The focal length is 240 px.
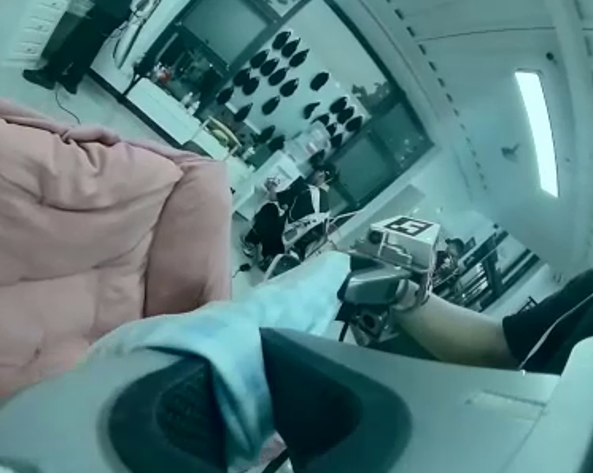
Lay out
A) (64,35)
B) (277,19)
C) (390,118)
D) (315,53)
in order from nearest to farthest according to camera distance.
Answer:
(64,35)
(277,19)
(315,53)
(390,118)

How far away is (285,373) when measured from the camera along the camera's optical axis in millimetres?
93

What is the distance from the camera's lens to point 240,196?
8.517 feet

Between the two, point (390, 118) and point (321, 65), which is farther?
point (390, 118)

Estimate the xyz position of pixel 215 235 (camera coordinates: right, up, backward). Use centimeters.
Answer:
(-17.0, 0.0, -48.7)

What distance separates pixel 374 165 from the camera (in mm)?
3387

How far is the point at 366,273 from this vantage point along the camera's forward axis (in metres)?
0.239

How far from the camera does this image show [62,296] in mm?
275

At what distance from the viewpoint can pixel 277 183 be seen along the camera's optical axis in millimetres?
2611

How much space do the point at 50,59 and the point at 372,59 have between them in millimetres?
3587

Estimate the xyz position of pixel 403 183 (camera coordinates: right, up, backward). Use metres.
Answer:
(1.541, 0.730, -3.355)

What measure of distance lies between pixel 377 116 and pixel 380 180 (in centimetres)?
92.4

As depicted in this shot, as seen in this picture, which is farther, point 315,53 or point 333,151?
point 333,151

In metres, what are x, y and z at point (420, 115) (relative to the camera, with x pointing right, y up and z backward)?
(1.808, 1.645, -3.053)

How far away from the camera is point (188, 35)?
6.497ft

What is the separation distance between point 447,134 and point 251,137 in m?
2.664

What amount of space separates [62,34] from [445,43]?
11.948 ft

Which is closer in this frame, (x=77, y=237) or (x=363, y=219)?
(x=77, y=237)

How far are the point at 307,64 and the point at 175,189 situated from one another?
9.540ft

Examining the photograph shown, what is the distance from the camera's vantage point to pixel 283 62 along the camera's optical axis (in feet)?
8.007

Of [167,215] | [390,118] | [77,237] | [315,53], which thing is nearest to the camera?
[77,237]

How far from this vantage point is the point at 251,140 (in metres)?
2.873

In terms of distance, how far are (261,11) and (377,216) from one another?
2.993 metres
